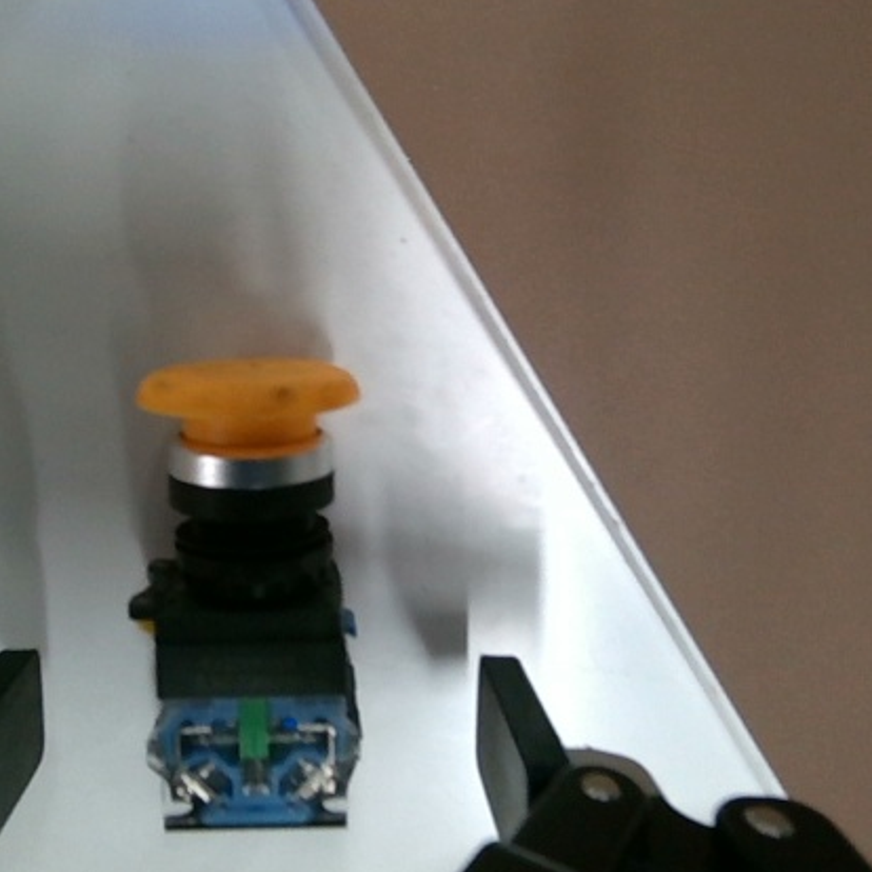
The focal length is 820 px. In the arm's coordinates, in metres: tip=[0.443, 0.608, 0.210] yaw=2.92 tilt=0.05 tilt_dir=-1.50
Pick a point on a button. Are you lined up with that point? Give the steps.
Button: at (249, 550)
Spot straight below the gripper: (267, 681)
Gap right in the picture ≈ -0.002 m
Gap up in the picture ≈ 0.031 m
Picture right, in the arm's axes = (cos(yaw), sin(yaw)) = (cos(2.92), sin(2.92)) = (-0.976, 0.220)
Picture up, in the arm's axes = (-sin(yaw), cos(yaw)) = (-0.220, -0.976)
Move = gap right × picture right + gap up × picture up = -0.002 × (-0.976, 0.220) + 0.031 × (-0.220, -0.976) = (-0.005, -0.031) m
New position = tip + move = (0.443, 0.608) + (-0.005, -0.031) = (0.438, 0.577) m
Length of the move = √((-0.005)² + (-0.031)²) = 0.031 m
Lined up (within 0.02 m)? 0.031 ≥ 0.02, so no
